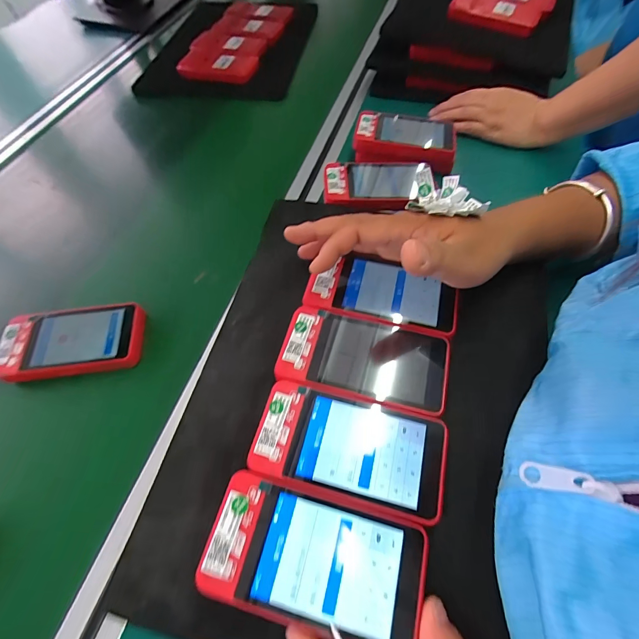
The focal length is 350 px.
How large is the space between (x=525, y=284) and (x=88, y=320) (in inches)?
15.56

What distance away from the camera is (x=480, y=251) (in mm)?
228

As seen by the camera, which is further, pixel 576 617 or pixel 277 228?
pixel 277 228

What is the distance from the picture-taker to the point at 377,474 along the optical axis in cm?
21.2

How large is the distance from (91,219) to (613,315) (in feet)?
7.92

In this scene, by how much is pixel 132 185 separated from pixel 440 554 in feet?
7.22

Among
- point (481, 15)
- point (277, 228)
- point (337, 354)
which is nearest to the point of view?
point (337, 354)

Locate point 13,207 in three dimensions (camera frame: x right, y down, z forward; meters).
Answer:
(-1.571, -0.577, 1.784)

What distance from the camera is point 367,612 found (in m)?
0.18

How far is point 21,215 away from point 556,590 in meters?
2.46

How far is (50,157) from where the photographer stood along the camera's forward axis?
1.68 meters

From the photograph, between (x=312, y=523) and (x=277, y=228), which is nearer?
(x=312, y=523)

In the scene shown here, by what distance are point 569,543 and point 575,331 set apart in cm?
10.8

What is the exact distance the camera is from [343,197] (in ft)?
1.19

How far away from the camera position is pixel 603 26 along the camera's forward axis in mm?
809

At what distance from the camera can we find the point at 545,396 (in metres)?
0.19

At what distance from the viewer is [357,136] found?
0.42 meters

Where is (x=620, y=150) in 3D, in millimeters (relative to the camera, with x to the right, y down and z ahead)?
(257, -144, 296)

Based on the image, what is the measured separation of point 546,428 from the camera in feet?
0.60

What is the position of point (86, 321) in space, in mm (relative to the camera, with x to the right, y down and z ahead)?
(-218, 2, 325)

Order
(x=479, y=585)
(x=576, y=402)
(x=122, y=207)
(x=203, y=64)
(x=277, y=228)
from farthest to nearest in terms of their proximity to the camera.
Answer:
(x=122, y=207) > (x=203, y=64) > (x=277, y=228) > (x=479, y=585) > (x=576, y=402)

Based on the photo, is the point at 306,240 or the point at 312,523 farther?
the point at 306,240
